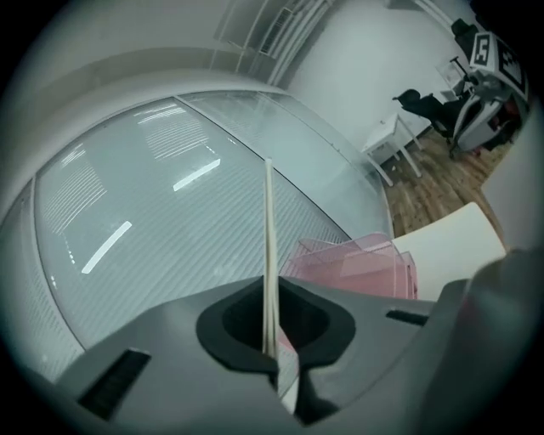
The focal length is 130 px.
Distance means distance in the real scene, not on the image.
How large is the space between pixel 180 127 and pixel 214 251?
0.700 m

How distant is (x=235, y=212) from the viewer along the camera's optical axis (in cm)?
47.2

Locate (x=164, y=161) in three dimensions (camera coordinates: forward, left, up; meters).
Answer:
(0.429, 0.451, 0.237)

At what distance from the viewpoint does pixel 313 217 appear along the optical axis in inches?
25.03

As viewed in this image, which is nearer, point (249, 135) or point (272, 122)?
point (249, 135)

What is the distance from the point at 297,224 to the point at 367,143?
2.009 m

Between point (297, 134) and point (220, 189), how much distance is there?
38.66 inches

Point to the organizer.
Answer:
[362,265]

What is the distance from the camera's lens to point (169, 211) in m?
0.369

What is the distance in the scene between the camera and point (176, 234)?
0.353m

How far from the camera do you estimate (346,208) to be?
82.5 centimetres

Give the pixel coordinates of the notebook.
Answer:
(268, 246)

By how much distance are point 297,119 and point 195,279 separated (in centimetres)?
177.6

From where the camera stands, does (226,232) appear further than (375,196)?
No

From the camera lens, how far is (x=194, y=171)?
0.471m

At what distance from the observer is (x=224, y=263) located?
38.0 centimetres

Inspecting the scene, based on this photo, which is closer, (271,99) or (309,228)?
(309,228)

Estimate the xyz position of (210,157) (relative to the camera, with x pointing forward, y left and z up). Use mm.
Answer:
(535, 280, 276)

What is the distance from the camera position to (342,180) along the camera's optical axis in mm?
1006
